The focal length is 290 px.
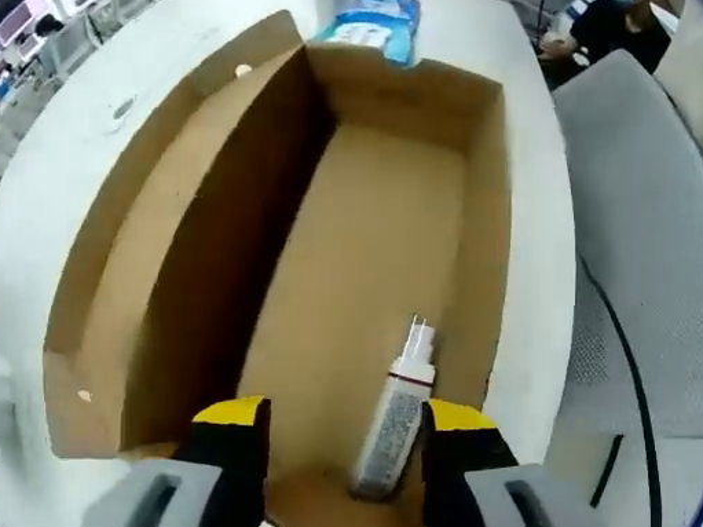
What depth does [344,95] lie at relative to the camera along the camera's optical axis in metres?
0.212

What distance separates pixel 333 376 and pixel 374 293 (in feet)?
0.207

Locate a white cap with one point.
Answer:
(416, 347)

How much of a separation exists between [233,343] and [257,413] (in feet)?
0.355

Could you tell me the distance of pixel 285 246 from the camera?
21.1 centimetres

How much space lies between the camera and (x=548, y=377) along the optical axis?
18.0 cm

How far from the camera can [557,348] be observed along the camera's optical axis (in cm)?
18.7

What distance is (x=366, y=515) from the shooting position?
0.364 feet

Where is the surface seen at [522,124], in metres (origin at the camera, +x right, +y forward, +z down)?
(0.196, 0.264, -0.160)

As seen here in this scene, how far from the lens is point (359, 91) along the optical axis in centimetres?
20.5

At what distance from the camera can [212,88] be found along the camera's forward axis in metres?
0.230

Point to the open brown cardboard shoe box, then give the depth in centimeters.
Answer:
[500,198], 14.0 centimeters

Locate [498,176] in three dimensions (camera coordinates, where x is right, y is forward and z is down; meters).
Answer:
(0.085, 0.147, -0.050)

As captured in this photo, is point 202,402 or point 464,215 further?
point 464,215

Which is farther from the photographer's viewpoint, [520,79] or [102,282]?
[520,79]

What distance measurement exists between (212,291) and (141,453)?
0.104m

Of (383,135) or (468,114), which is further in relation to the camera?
(383,135)

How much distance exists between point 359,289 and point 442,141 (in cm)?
15.2

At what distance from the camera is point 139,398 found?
10.3 centimetres
